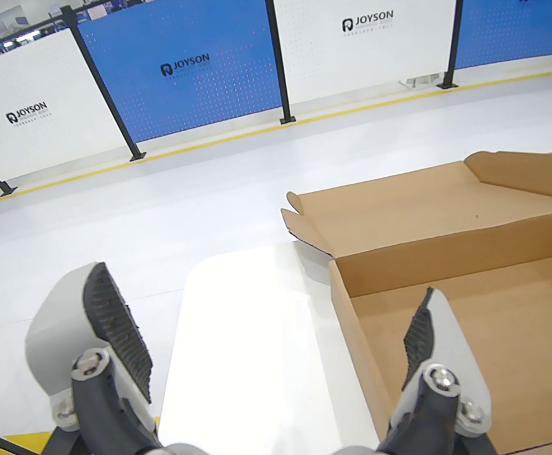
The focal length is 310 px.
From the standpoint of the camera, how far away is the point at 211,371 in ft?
1.06

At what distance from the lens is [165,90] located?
2853mm

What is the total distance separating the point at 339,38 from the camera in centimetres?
275.3

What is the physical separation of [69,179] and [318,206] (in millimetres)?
3104

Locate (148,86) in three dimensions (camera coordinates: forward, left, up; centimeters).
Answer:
(281.5, 113.6, 125.6)

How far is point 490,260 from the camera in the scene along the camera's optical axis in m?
0.38

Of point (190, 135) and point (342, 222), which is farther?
point (190, 135)

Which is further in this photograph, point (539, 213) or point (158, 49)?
point (158, 49)

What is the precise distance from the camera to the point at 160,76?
278.1cm

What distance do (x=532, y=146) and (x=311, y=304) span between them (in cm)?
227.2

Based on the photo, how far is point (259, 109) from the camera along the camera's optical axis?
3.02 m

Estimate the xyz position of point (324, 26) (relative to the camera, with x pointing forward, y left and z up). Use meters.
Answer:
(2.685, -0.395, 1.635)

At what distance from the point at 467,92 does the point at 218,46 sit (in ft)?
7.17

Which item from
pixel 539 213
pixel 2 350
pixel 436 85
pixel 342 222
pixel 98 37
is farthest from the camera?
pixel 436 85

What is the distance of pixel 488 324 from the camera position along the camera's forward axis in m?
0.32

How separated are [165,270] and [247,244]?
47.1 centimetres

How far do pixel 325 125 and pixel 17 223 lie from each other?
8.856 ft

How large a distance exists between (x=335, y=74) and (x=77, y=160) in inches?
103.63

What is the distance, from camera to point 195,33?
2.63 meters

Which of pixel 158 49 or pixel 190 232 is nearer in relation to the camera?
pixel 190 232

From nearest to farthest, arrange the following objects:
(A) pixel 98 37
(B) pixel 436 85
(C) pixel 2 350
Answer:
(C) pixel 2 350
(A) pixel 98 37
(B) pixel 436 85

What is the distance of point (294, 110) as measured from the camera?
308.2cm

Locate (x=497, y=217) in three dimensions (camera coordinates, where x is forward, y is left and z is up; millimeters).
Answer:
(369, -266, 12)
